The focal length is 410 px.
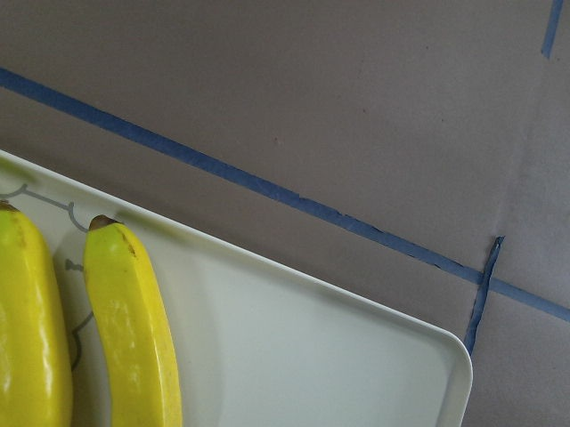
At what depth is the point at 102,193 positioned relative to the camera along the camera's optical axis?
23.9cm

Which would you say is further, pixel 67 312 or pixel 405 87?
pixel 405 87

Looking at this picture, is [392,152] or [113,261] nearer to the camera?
[113,261]

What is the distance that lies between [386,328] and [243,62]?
0.683ft

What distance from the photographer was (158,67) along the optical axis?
25.8 cm

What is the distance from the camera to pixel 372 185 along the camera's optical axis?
0.30 metres

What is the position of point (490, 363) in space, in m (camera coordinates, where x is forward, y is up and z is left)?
(0.323, -0.115, -0.160)

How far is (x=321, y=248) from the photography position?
285 millimetres

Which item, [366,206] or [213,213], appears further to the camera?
[366,206]

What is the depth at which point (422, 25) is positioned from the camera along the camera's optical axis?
12.65 inches

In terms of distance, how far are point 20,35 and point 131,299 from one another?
16.5cm

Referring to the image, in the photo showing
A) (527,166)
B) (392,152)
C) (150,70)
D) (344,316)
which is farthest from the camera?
(527,166)

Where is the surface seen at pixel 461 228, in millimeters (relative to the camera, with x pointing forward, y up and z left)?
(322, -10, -137)

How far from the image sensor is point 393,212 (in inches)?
11.96

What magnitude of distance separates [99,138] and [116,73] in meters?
0.04

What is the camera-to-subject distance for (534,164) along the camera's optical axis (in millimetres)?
348

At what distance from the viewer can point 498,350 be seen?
1.070 ft

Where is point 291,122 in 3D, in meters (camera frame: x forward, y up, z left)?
(0.283, 0.064, -0.004)

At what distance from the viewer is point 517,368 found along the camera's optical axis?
33.1 cm

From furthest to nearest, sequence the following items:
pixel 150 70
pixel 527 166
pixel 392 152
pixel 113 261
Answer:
1. pixel 527 166
2. pixel 392 152
3. pixel 150 70
4. pixel 113 261

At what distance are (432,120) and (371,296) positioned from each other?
14.3 cm

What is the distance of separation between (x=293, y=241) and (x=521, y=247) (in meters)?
0.20

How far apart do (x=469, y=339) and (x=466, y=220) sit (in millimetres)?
92
